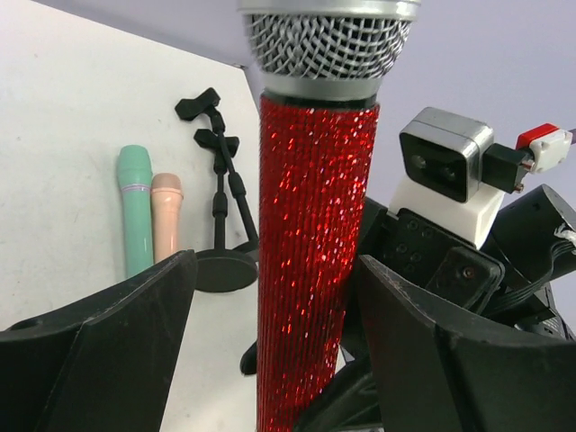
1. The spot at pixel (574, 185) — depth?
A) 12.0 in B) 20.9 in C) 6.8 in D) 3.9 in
B) 20.9 in
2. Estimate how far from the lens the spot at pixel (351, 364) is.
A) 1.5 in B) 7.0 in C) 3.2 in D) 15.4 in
B) 7.0 in
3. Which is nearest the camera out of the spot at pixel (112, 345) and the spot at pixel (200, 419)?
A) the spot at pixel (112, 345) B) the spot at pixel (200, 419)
A) the spot at pixel (112, 345)
